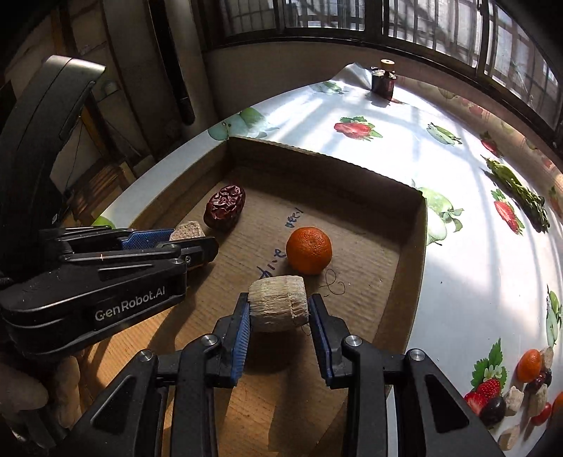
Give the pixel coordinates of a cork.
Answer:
(387, 65)

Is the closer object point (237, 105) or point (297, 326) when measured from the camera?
point (297, 326)

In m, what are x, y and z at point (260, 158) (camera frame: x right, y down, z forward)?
(-0.017, -0.084, 0.201)

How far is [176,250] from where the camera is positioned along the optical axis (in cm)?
10.1

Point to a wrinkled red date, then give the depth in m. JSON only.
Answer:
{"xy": [225, 207], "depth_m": 0.161}

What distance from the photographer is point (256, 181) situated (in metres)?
0.203

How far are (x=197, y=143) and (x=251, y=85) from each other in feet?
4.668

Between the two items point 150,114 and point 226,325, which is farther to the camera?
point 150,114

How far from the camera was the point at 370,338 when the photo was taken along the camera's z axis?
119 mm

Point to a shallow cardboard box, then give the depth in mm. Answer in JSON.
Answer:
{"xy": [411, 253], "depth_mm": 130}

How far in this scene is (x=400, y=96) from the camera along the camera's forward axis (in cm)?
36.5

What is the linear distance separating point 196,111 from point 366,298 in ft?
5.876

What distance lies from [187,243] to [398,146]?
278mm

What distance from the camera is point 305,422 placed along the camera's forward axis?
9.3 centimetres

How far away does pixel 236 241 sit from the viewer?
6.57 inches

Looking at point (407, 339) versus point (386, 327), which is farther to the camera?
point (386, 327)

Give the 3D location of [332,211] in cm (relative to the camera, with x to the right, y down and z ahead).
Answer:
(4.5, -2.6, 17.5)

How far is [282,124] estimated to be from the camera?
280 mm

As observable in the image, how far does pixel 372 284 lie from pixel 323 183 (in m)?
0.097

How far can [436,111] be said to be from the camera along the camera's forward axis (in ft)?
1.073
